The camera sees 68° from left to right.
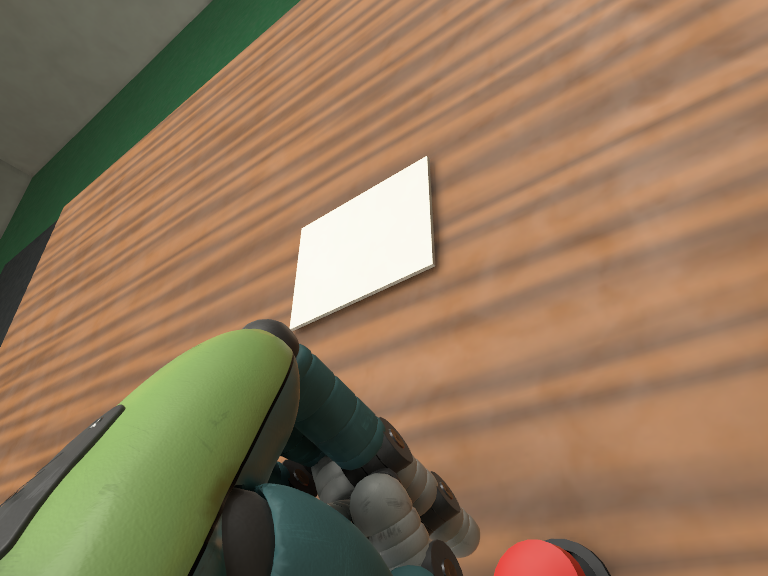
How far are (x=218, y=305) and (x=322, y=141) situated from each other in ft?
0.60

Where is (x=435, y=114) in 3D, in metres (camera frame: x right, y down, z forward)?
(0.040, -0.136, 0.448)

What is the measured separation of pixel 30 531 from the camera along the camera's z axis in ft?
0.25

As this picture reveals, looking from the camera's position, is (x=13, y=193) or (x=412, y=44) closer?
(x=412, y=44)

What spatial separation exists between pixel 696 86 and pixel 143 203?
2.367ft

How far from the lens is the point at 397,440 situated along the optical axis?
0.527ft

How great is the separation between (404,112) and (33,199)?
22.343ft

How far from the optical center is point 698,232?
26.5 centimetres

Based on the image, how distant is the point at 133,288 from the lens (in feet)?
2.25

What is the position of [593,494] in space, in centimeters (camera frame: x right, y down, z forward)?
(8.8, 8.7, 24.1)

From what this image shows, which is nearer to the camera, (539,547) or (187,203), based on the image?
(539,547)

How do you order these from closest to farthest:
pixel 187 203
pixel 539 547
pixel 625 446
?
pixel 539 547 < pixel 625 446 < pixel 187 203

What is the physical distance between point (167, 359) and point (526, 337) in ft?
1.23

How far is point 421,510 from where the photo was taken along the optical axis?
0.16 m

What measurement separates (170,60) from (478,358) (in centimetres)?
546.6

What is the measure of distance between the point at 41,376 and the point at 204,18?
495.5 centimetres

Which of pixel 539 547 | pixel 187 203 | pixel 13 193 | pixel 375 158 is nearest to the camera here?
pixel 539 547

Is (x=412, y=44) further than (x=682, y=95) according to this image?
Yes

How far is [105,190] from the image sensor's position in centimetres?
98.4

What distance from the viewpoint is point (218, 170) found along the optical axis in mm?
689

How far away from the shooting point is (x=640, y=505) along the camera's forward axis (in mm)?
228

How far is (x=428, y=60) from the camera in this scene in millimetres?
493

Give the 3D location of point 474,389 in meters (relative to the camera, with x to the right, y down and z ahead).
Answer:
(0.048, 0.054, 0.304)
